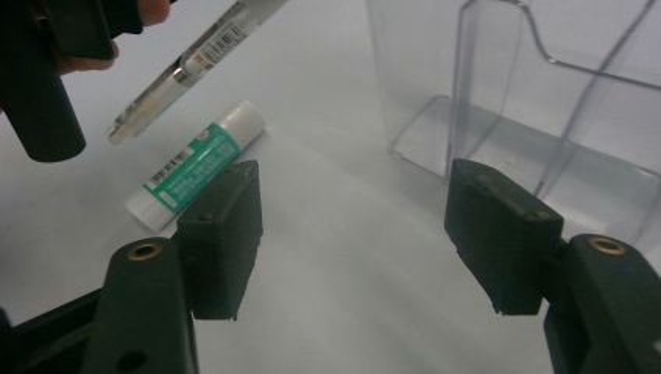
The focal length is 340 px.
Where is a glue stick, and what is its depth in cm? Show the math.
Location: (169, 190)
Edges: (139, 220), (254, 108)
Size in the image = sqrt((254 - 139)^2 + (220 - 108)^2) = 161 px
Real size: about 9.5 cm
Depth = focal length * real size / size in the image = 340 * 9.5 / 161 = 20.1 cm
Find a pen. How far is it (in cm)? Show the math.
Location: (130, 122)
Edges: (183, 54), (201, 75)
Size in the image = sqrt((201 - 183)^2 + (75 - 54)^2) = 28 px
Real size: about 1.2 cm
Depth = focal length * real size / size in the image = 340 * 1.2 / 28 = 14.6 cm
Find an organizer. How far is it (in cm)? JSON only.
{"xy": [519, 81], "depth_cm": 10.9}
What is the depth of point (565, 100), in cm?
10.3
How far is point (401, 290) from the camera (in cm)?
15.5
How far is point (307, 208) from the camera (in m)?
0.19
